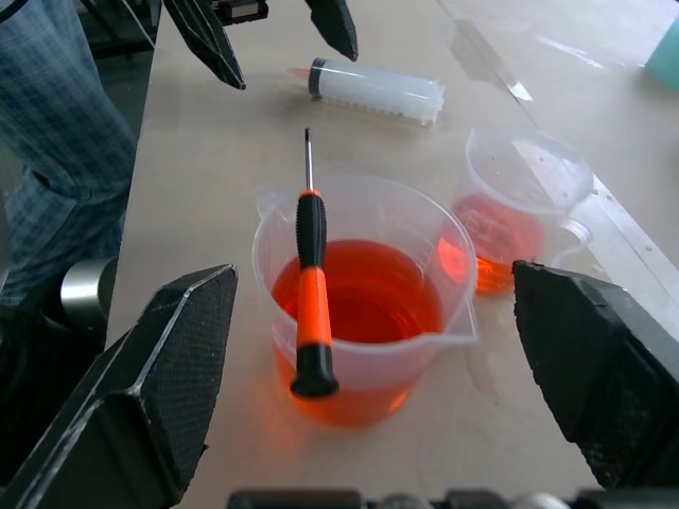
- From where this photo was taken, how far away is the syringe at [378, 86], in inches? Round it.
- 15 inches
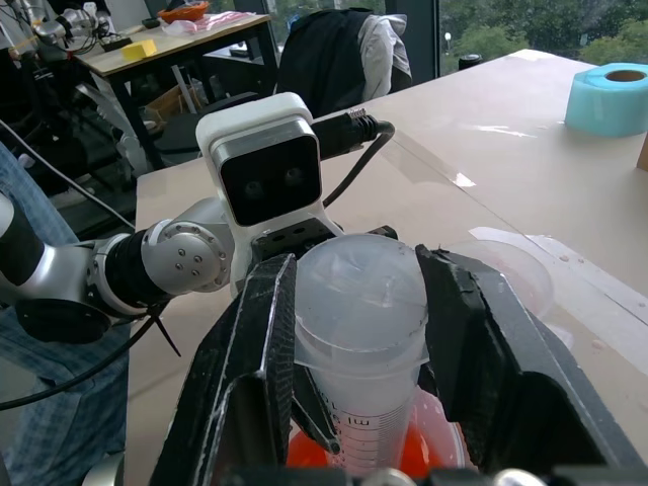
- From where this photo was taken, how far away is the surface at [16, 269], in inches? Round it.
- 11 inches
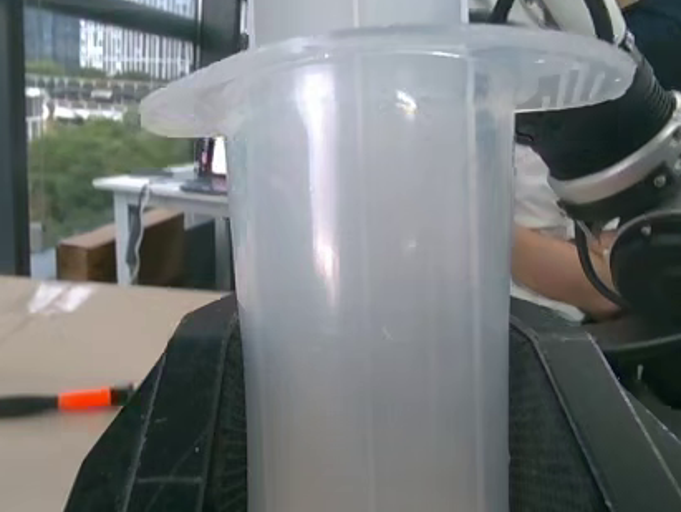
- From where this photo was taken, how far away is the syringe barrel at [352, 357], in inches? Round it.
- 3 inches
